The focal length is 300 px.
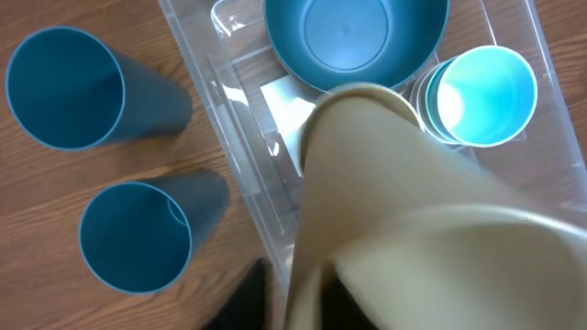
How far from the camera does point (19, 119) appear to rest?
0.221 metres

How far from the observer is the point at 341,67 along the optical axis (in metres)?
0.345

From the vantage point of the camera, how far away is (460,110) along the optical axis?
0.301 m

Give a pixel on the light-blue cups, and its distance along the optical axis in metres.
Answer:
(486, 96), 0.271 metres

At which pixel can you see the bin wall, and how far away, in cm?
[249,181], 27.4 cm

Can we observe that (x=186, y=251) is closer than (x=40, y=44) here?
No

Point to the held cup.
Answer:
[413,229]

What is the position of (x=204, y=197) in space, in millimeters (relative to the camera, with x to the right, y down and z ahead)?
(-88, 30, 287)

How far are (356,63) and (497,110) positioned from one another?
0.153 metres

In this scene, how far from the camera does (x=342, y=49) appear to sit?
1.126ft

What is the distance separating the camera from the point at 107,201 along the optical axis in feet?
0.815

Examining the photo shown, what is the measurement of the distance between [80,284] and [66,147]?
0.957ft

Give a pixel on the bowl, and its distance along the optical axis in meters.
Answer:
(353,41), 0.342 meters

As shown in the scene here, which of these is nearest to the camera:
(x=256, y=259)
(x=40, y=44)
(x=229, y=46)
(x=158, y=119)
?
(x=40, y=44)

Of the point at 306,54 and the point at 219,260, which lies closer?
the point at 306,54

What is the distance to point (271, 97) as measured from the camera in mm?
374

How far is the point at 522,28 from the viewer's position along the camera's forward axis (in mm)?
242

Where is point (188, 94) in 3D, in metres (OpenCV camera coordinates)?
(-0.137, -0.091, 0.382)

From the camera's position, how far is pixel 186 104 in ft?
1.189

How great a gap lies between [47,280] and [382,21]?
1.833ft

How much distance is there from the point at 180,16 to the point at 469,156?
1.178 feet
